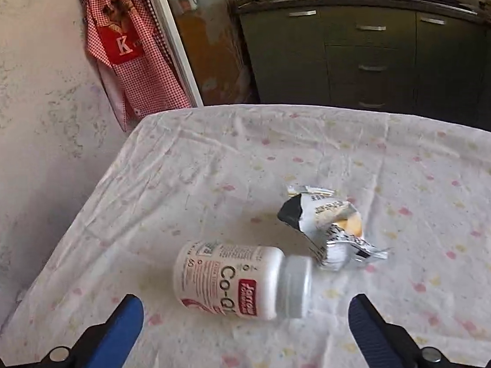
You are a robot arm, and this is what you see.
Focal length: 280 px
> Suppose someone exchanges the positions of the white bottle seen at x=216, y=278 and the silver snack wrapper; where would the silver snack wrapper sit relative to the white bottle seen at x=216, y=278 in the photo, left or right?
left
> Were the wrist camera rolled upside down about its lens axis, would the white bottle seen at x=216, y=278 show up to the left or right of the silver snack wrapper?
right
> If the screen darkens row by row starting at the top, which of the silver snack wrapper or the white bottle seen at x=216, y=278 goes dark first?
the silver snack wrapper
